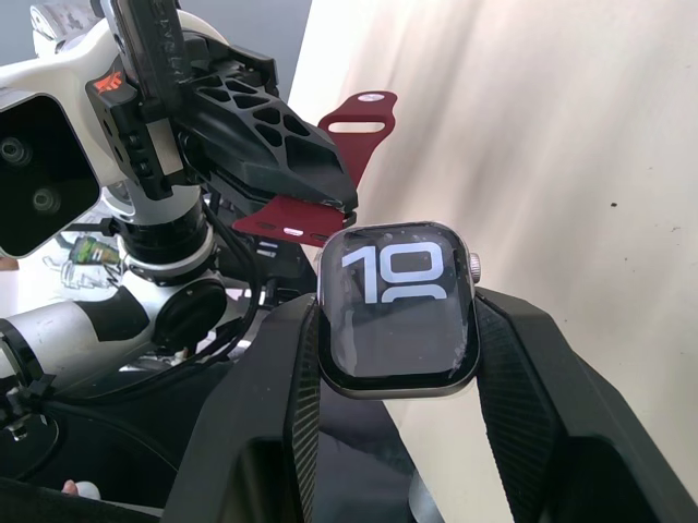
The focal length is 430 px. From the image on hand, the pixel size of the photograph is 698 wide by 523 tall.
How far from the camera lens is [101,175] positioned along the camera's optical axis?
15.4 centimetres

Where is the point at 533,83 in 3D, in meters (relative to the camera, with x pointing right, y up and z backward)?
(0.074, 0.072, -0.173)

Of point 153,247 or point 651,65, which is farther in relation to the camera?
point 153,247

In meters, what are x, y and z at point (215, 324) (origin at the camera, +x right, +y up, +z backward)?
(-0.105, -0.048, -0.334)

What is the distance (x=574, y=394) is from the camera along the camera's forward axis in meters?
0.061

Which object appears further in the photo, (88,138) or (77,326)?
(77,326)

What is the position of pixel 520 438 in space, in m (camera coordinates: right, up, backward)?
(0.027, -0.028, -0.068)

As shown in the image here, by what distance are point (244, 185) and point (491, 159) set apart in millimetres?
113

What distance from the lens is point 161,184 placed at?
15.2 cm

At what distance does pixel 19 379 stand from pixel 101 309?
6.1cm

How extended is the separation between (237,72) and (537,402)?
149 mm

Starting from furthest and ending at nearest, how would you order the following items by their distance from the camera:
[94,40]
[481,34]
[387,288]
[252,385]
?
[481,34] > [94,40] > [387,288] > [252,385]

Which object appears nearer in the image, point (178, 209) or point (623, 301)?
point (623, 301)

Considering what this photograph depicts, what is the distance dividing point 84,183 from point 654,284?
0.580 ft

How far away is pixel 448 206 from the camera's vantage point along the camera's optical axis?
0.216 m

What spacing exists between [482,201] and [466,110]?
0.176 feet

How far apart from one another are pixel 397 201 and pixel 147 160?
0.515 ft

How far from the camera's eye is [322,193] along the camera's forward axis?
0.118 m

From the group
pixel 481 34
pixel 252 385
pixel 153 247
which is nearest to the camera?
pixel 252 385

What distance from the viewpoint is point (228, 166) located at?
0.426 feet

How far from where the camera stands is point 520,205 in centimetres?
16.9

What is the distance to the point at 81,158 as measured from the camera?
139 mm

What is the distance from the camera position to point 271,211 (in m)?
0.128
